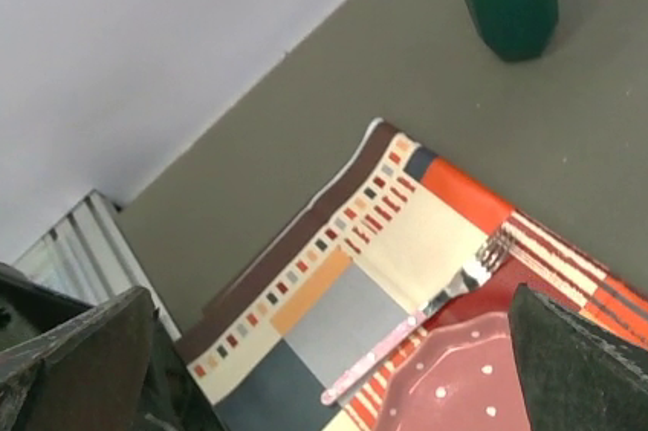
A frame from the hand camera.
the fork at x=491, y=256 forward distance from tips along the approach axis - 22.4 centimetres
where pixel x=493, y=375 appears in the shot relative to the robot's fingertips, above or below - below
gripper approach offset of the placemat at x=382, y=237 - 26.9 centimetres
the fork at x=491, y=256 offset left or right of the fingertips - 12.8 centimetres right
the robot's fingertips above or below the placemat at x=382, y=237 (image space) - below
